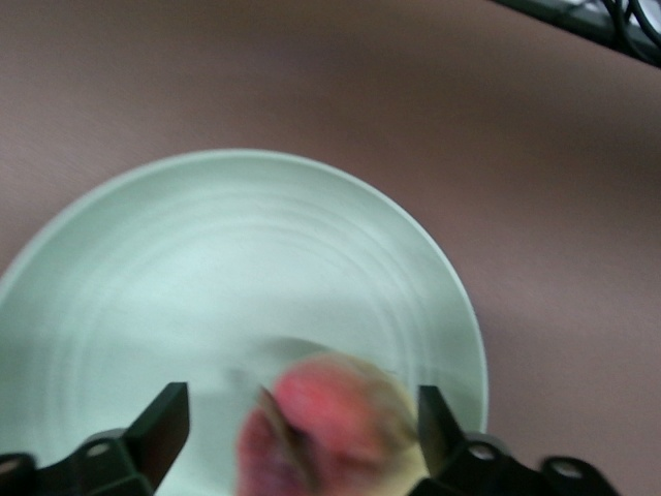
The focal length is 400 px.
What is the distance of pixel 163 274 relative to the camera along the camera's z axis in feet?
0.629

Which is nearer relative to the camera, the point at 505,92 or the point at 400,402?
the point at 400,402

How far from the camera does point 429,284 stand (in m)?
0.206

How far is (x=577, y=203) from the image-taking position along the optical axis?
0.230m

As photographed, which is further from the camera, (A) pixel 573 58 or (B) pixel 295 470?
(A) pixel 573 58

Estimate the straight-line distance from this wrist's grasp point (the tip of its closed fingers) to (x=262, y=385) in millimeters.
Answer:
43

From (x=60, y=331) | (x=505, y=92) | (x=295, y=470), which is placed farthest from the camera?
(x=505, y=92)

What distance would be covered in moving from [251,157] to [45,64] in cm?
10.7

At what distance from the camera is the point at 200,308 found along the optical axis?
7.66 inches

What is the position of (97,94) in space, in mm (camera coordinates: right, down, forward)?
(-114, -75, 192)

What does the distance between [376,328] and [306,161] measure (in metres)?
0.091

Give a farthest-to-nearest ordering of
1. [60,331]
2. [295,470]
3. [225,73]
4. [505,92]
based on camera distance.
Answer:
[505,92] → [225,73] → [60,331] → [295,470]

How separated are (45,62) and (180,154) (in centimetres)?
7.5

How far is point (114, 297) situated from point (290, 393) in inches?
3.75

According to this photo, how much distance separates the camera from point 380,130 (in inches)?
8.36

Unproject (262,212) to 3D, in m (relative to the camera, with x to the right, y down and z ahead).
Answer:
(-0.035, -0.018, 0.198)

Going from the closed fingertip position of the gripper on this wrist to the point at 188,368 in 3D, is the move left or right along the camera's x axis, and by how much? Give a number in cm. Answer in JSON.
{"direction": "left", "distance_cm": 5.9}

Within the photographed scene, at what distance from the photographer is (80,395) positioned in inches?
7.15

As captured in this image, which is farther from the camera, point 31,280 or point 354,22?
point 354,22

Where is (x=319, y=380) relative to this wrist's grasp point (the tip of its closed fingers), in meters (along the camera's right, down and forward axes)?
(0.005, -0.004, 0.005)

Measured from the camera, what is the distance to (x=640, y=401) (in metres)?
0.232

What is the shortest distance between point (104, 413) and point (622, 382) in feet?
0.914

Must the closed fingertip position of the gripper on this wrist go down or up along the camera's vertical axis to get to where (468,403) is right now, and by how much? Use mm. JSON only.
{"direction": "down", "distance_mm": 20}

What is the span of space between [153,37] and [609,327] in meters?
0.294

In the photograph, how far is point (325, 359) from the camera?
0.203 metres

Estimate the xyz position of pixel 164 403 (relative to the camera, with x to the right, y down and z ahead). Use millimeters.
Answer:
(-56, 51, 132)

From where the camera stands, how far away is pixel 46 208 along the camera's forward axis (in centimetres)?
18.8
